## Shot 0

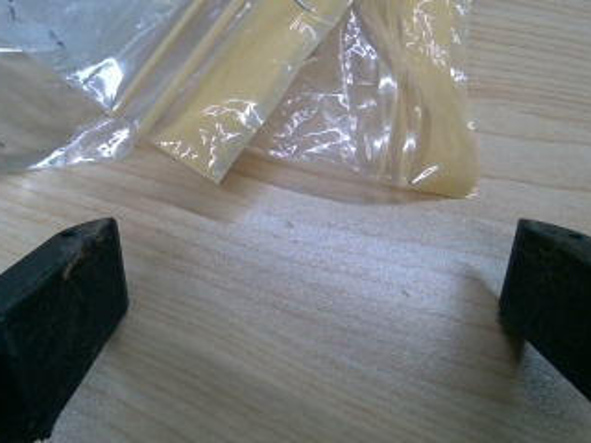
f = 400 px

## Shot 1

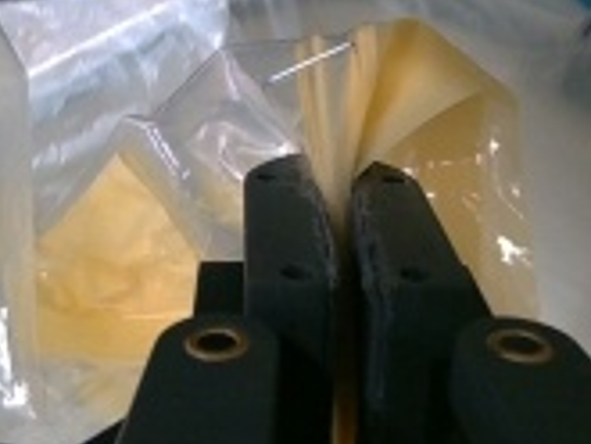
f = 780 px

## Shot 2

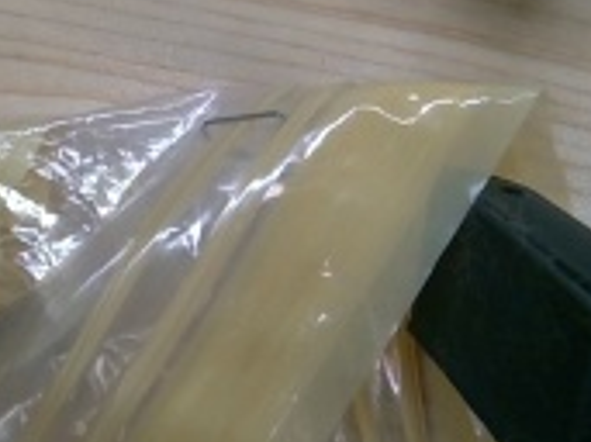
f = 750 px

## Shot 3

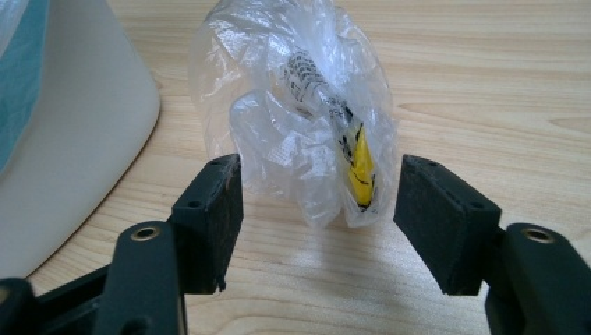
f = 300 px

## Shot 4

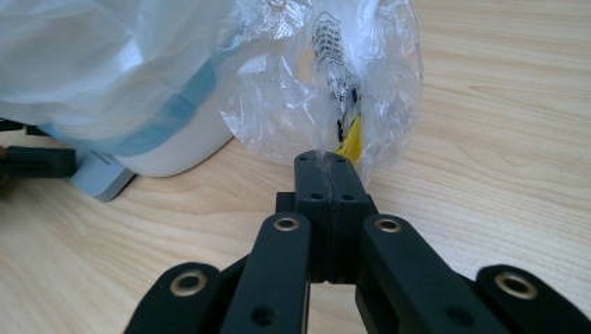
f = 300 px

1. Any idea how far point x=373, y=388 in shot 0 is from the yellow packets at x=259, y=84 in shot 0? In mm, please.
~76 mm
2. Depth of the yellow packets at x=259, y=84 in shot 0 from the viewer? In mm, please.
~97 mm
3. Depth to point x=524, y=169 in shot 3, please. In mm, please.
~145 mm
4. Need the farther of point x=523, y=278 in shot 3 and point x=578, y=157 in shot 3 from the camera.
point x=578, y=157 in shot 3
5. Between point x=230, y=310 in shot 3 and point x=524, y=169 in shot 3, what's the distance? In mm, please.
~152 mm
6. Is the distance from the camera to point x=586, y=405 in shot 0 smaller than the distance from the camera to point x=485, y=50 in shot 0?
yes
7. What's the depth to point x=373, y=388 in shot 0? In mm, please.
~90 mm
